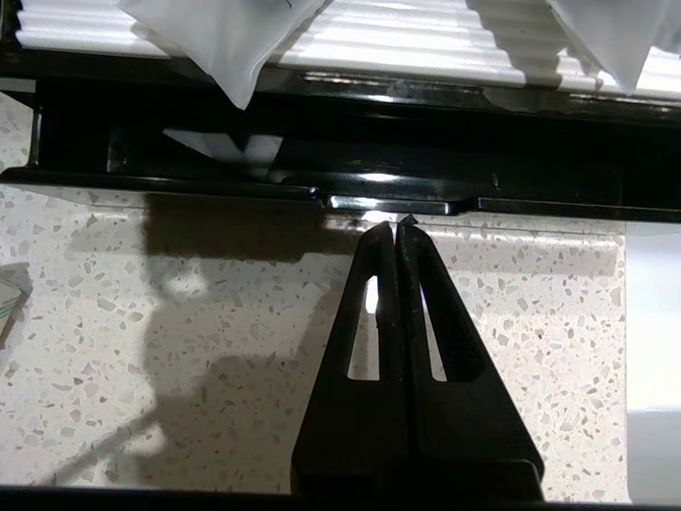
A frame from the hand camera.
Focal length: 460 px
Question: does the camera sit more than 70 mm from the surface at <137, 78>
Answer: yes

Question: What depth would a depth sensor at the camera report for the box located at <369, 180>, in millimeters?
Answer: 174 mm

Question: State how much farther from the camera the surface at <514, 358> is than the surface at <530, 120>. Report lengths in millimeters.
Answer: 59 mm

Question: please estimate depth for the surface at <556, 50>
Report lengths in millimeters.
Answer: 124 mm

Question: Which is closer to the camera if you compare the surface at <237, 127> and the surface at <111, 50>?
Answer: the surface at <111, 50>

Question: At what distance from the camera does the surface at <103, 251> appear, in millimeters?
Answer: 180 mm

